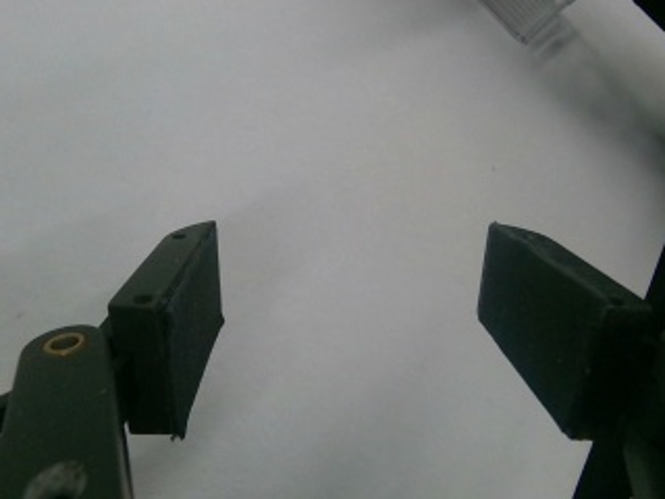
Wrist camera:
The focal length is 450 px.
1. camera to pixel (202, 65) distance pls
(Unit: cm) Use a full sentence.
In camera coordinates, pixel (202, 65) has a depth of 19.5cm.
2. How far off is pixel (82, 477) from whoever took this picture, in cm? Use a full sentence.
In camera coordinates, pixel (82, 477) has a depth of 4.5cm.
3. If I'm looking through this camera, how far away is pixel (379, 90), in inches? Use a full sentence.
The camera is separated from pixel (379, 90) by 9.5in.
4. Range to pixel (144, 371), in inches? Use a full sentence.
The depth of pixel (144, 371) is 2.8in.
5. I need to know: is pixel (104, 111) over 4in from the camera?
yep
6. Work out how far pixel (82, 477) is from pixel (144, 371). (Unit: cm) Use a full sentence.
The distance of pixel (82, 477) from pixel (144, 371) is about 2.7cm.
